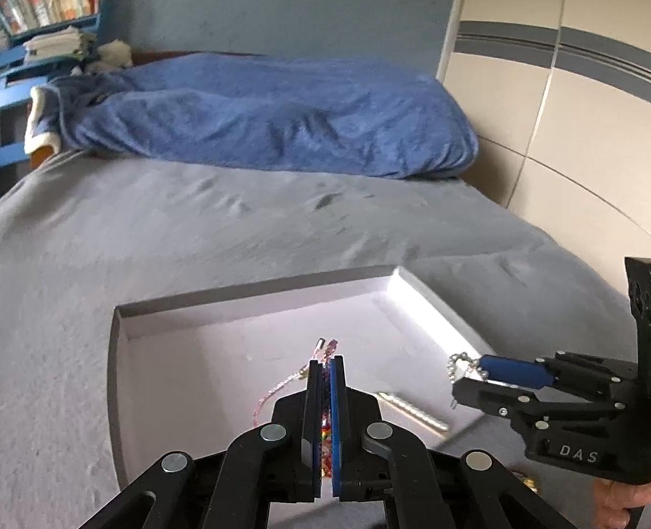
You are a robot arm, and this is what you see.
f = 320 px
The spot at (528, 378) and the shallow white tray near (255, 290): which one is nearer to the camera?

the spot at (528, 378)

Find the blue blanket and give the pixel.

(275, 115)

